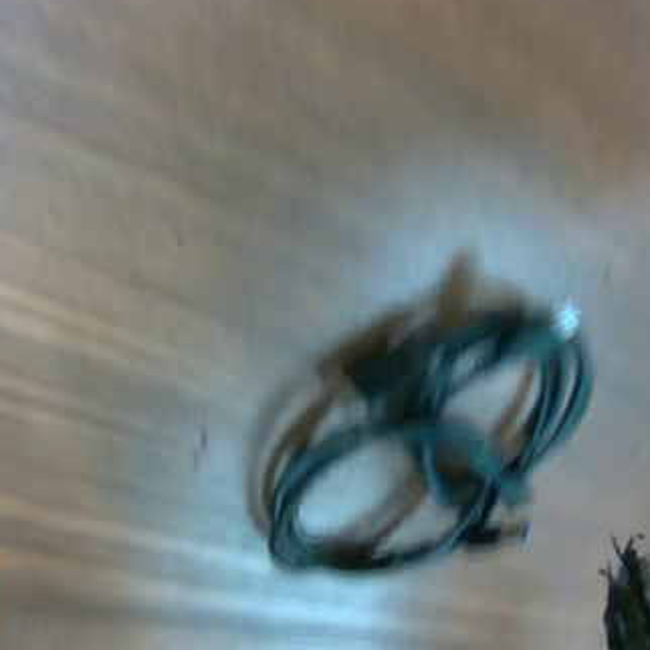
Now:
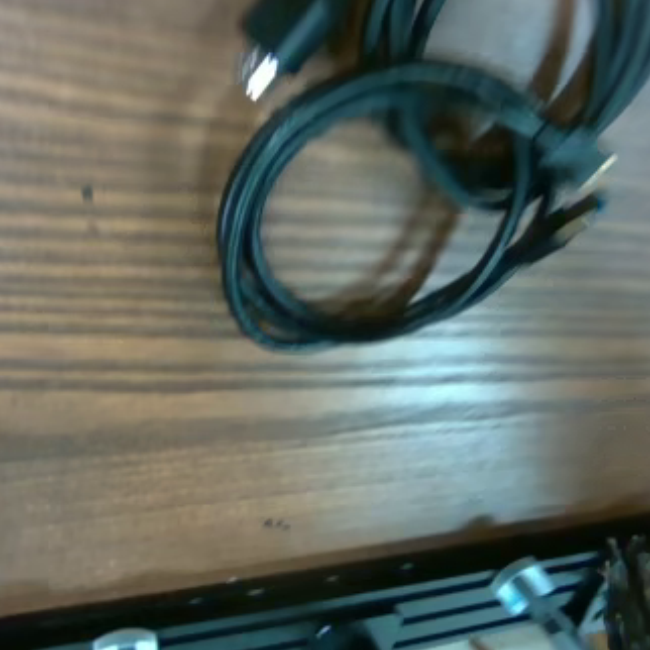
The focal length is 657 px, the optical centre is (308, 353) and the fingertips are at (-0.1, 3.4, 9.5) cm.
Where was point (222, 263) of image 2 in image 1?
[272, 501]
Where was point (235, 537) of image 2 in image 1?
out of view
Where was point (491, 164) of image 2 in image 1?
[460, 477]
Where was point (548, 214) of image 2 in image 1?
[489, 521]
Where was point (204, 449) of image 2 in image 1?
[192, 631]
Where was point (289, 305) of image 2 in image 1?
[300, 537]
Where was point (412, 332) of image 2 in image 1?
[373, 573]
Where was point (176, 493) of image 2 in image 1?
out of view
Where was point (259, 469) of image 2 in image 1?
out of view
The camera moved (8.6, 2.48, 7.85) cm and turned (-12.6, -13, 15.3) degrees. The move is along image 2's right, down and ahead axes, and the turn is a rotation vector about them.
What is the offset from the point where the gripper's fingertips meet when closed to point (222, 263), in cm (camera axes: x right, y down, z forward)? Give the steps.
Same point in image 1: (272, 501)
Lens distortion: small
Without the rotation = (272, 501) rotated by (12.6, 13, -15.3) degrees = (441, 341)
Shift in x = 441 − 222 = 219 px
Pixels from centre = 441 − 308 = 133 px
Depth = (focal length × move right − pixels from centre × move ahead) ÷ shift = (657 × 8.6 − 133 × 7.85) ÷ 219 = (5650.2 − 1044.05) ÷ 219 = 4606.15 ÷ 219 = 21.0 cm
Right of the camera = (x − centre x) × depth ÷ focal length = (222 − 308) × 21.0 ÷ 657 = -2.7 cm
Down from the camera = (y − centre y) × depth ÷ focal length = (263 − 353) × 21.0 ÷ 657 = -2.9 cm
From the fingertips = (right, down, depth) − fingertips = (-2.7, -2.9, 21.0) − (-0.1, 3.4, 9.5) = (-2.6, -6.3, 11.5) cm
Between the fingers? no
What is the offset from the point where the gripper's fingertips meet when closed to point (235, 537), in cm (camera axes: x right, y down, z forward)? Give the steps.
Same point in image 1: out of view, so can't triangulate
Depth ≈ 29.0 cm
Right of the camera = (x − centre x) × depth ÷ focal length = (235 − 308) × 29.0 ÷ 657 = -3.2 cm
Down from the camera = (y − centre y) × depth ÷ focal length = (537 − 353) × 29.0 ÷ 657 = 8.1 cm
From the fingertips = (right, down, depth) − fingertips = (-3.2, 8.1, 29.0) − (-0.1, 3.4, 9.5) = (-3.1, 4.7, 19.5) cm
Between the fingers? no
